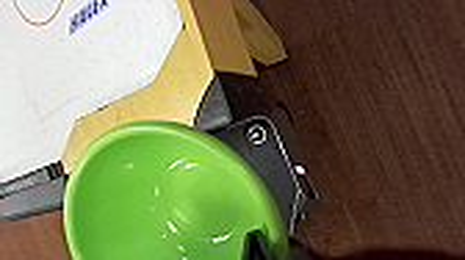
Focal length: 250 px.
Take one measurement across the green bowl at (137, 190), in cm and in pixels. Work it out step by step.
Physical size ≈ 11.4 cm
Edges: (67, 190), (267, 190)
Size in the image = 267 - 67 = 200 px
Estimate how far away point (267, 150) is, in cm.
74.6
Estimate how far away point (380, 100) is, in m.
0.86
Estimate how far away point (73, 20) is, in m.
0.33
